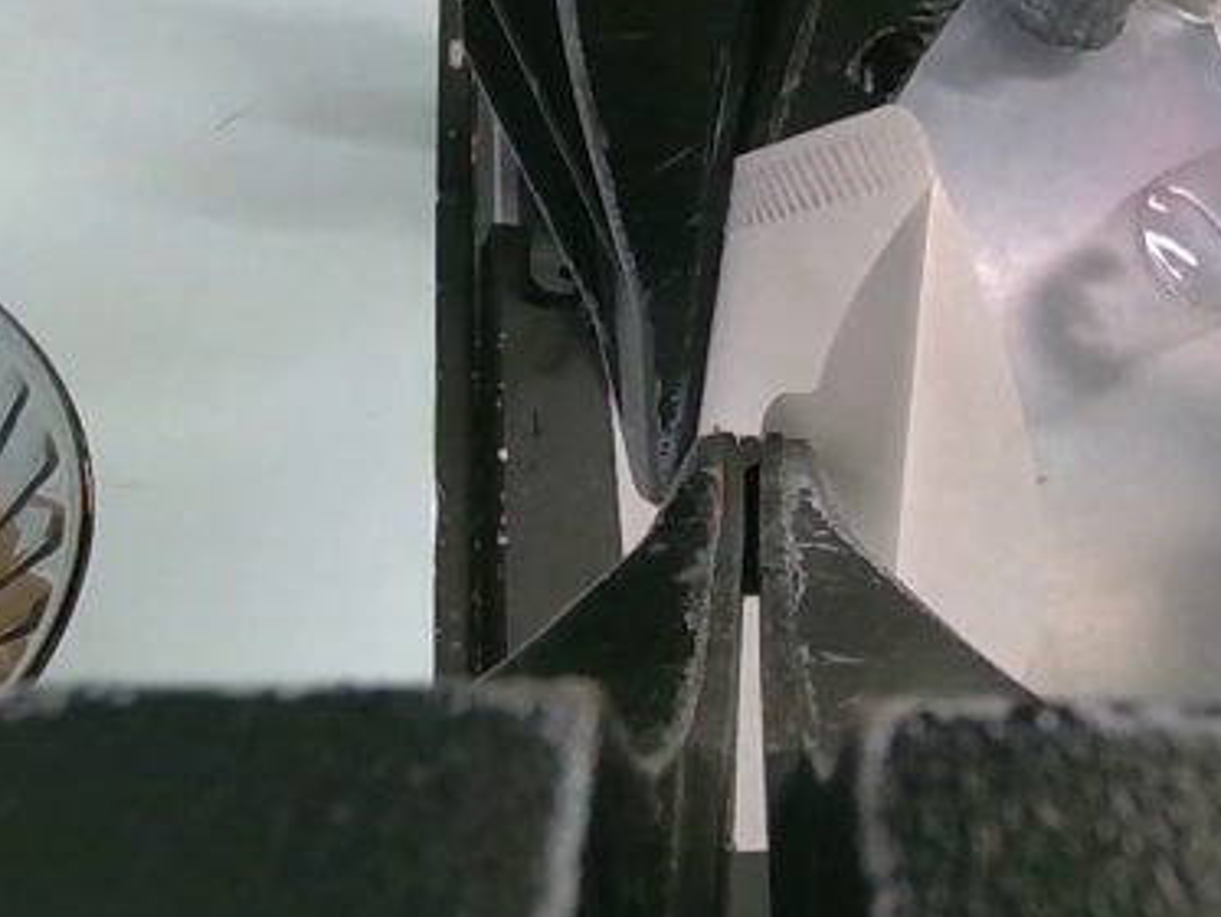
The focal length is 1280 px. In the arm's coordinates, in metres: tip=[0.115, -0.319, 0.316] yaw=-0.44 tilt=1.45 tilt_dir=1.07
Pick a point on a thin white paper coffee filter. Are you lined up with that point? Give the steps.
Thin white paper coffee filter: pixel (865, 338)
Spot straight below the gripper: (291, 852)
Offset right in the image: about 0.010 m
Offset up in the image: about 0.014 m
Image right, in the arm's axes = (cos(yaw), sin(yaw)) = (cos(-0.44), sin(-0.44)) = (0.905, -0.426)
Image up, in the arm's axes = (-sin(yaw), cos(yaw)) = (0.426, 0.905)
Move = offset right * image right + offset up * image up = 0.010 * (0.905, -0.426) + 0.014 * (0.426, 0.905) = (0.015, 0.008) m
Goal = tip + move = (0.115, -0.319) + (0.015, 0.008) = (0.130, -0.311) m
Distance to move = sqrt(0.015^2 + 0.008^2) = 0.017 m
Lined up (within 0.02 m)? 0.017 < 0.02, so yes
